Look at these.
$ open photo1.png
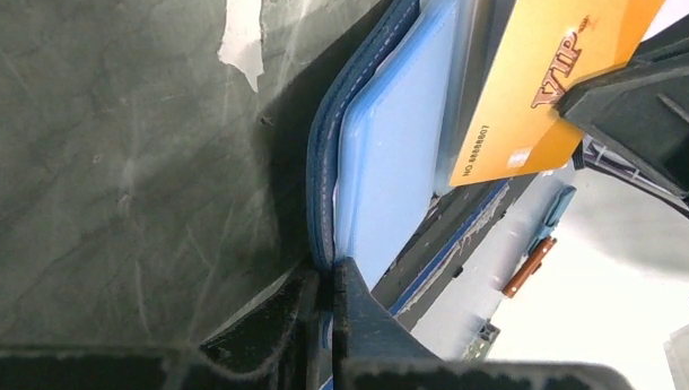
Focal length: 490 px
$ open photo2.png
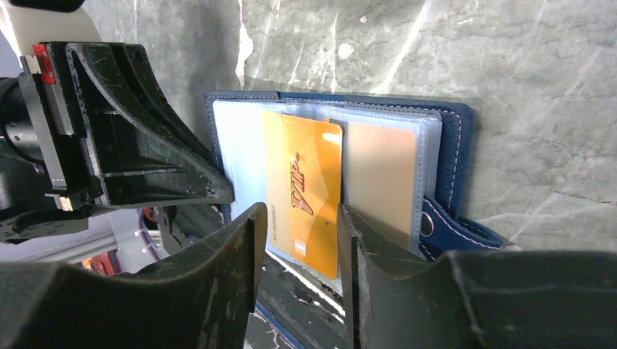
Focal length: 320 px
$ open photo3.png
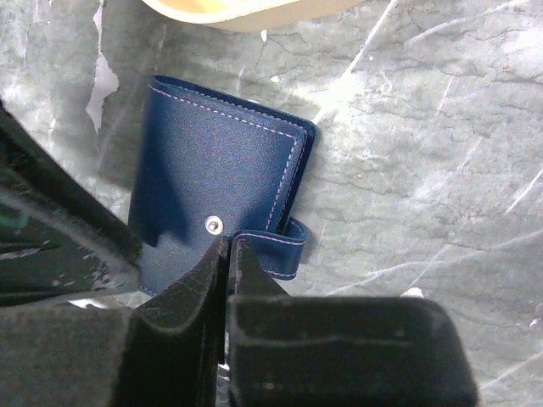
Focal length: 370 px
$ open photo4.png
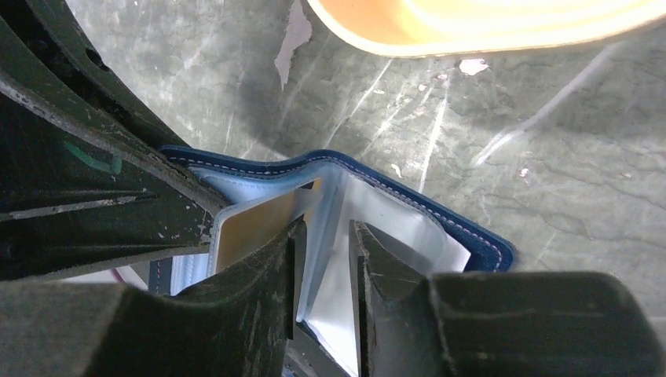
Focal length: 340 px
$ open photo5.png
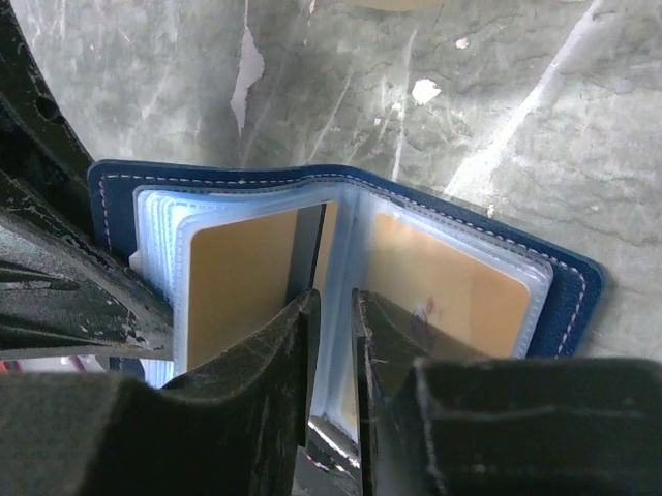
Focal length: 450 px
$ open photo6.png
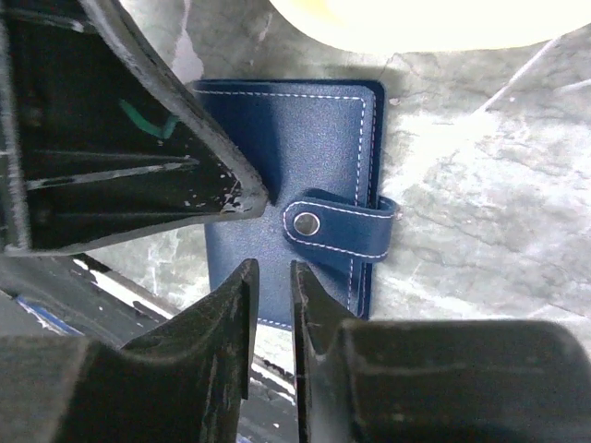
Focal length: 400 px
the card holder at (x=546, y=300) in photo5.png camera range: 109 mm
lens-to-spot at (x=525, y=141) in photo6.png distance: 135 mm
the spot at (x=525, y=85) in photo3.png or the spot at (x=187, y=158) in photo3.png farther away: The spot at (x=187, y=158) in photo3.png
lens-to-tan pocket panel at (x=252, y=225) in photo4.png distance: 120 mm
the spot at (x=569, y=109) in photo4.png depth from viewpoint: 97 mm
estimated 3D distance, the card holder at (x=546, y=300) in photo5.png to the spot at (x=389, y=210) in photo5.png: 51 mm
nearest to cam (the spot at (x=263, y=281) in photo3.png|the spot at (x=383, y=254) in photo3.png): The spot at (x=263, y=281) in photo3.png
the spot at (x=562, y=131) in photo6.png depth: 130 mm
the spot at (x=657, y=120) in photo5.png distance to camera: 87 mm
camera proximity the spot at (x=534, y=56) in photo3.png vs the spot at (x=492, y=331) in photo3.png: The spot at (x=534, y=56) in photo3.png
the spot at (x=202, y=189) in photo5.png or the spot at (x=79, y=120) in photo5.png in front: The spot at (x=202, y=189) in photo5.png
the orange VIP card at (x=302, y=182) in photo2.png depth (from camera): 164 mm
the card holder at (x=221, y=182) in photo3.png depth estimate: 153 mm
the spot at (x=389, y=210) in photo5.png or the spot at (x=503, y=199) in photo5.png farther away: The spot at (x=389, y=210) in photo5.png
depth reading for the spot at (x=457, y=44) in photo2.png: 108 mm
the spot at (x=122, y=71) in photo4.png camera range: 267 mm
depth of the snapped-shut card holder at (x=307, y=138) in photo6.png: 148 mm
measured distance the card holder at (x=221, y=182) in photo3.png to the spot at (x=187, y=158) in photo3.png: 18 mm
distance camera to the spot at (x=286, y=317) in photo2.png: 237 mm
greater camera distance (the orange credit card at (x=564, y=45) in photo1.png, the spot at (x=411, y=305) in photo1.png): The spot at (x=411, y=305) in photo1.png
